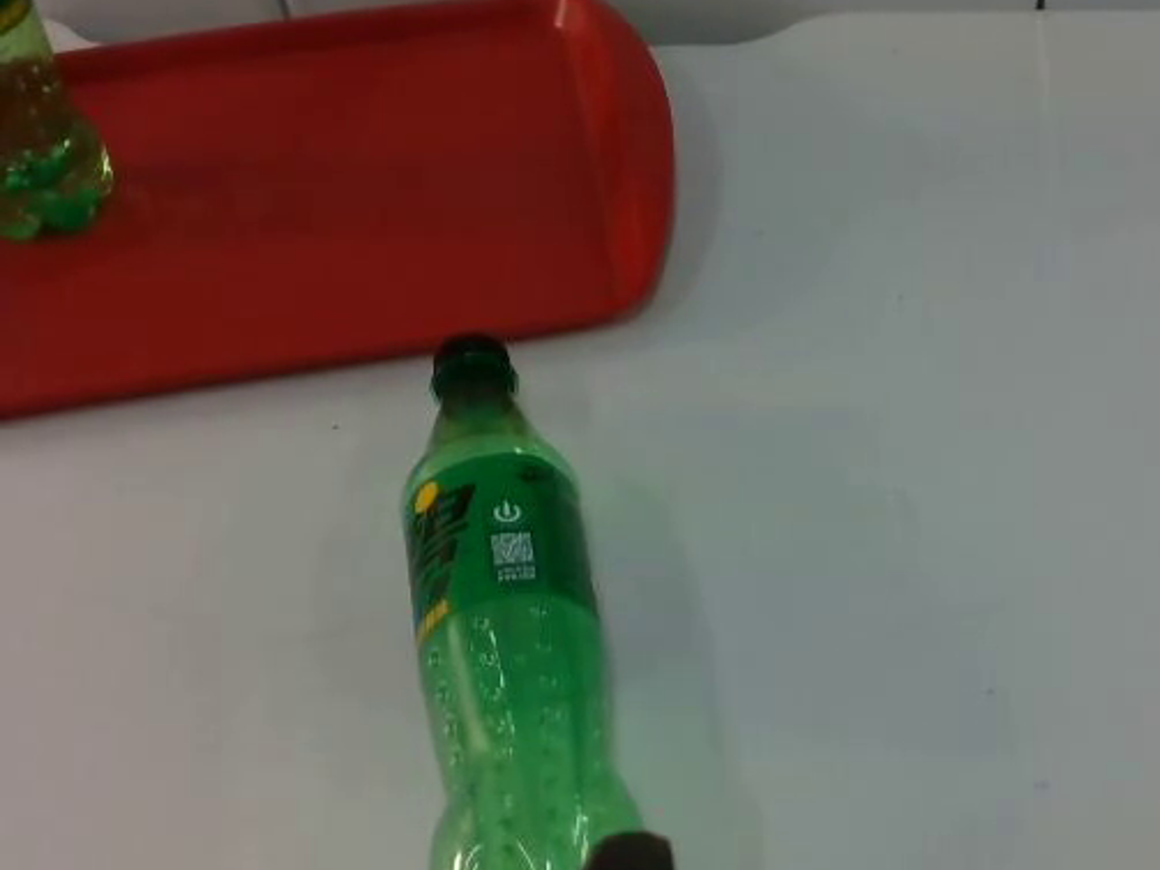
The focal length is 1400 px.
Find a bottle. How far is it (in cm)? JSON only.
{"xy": [510, 647], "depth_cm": 41.2}
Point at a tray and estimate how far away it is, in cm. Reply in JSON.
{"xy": [360, 185], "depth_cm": 64.9}
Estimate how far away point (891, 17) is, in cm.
72.5
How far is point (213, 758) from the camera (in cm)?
46.3
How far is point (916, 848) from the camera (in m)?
0.429
